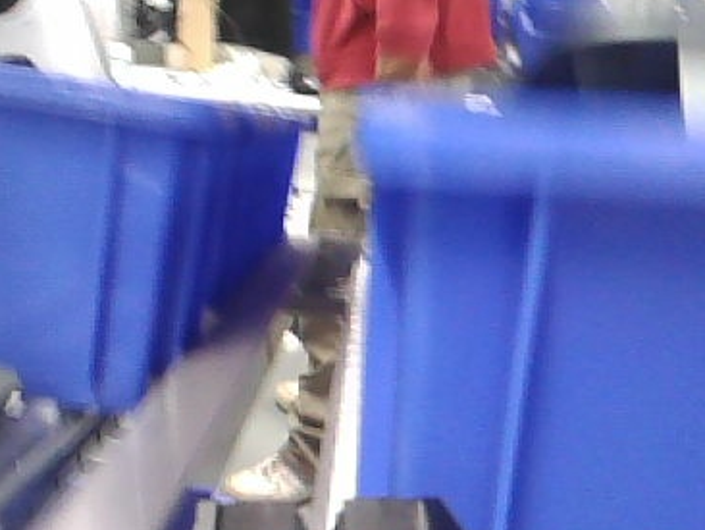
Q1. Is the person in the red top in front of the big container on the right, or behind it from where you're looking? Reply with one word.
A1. Behind

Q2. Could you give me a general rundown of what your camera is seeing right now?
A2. Two large blue containers fill the left and right sides of a rather blurry view, with a narrow gap between them. Someone in a red top and khaki-coloured legwear is standing beyond them, with their head out of view. The dark tips of a gripper show at the bottom edge.

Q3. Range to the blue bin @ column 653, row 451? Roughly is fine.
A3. Close to 247 millimetres.

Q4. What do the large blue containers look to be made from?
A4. Plastic, by the look of it

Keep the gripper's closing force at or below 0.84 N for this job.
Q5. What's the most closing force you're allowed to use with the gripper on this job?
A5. I can use up to 0.84 N of closing force.

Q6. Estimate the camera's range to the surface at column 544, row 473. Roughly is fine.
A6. 251 millimetres.

